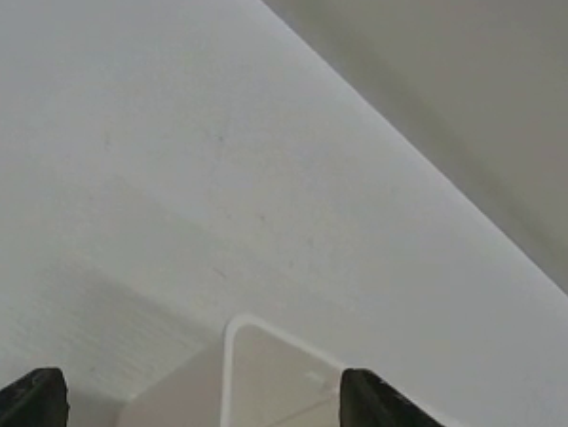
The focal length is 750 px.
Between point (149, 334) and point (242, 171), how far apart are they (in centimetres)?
15.2

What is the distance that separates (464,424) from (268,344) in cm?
30.3

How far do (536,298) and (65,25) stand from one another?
52.4 centimetres

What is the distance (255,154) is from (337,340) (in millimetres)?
134

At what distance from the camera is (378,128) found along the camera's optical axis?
2.146 ft

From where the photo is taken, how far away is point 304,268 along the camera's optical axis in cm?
48.4

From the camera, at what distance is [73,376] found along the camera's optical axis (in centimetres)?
32.2

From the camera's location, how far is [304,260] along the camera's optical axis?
0.488 meters

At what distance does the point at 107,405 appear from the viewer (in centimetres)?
32.8

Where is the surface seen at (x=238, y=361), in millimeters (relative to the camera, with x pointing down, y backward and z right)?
(62, -304, -19)

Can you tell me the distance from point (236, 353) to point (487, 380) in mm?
358

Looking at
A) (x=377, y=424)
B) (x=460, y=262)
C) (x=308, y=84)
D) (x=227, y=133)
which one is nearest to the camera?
(x=377, y=424)

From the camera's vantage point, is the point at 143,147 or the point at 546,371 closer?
the point at 143,147

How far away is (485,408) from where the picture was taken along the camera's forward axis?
57.3 centimetres

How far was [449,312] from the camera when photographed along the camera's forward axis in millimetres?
600

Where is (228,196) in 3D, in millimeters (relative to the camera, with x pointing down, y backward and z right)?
(-10, -462, -34)

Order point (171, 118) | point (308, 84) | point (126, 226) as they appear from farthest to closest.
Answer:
point (308, 84)
point (171, 118)
point (126, 226)

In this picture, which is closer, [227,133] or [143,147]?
[143,147]

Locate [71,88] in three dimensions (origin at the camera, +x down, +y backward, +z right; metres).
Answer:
(-0.067, -0.405, -0.115)

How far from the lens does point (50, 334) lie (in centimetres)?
32.4

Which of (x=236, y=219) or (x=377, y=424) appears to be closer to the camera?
(x=377, y=424)

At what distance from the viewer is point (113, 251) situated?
0.373 metres

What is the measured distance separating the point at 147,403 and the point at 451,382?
310 mm
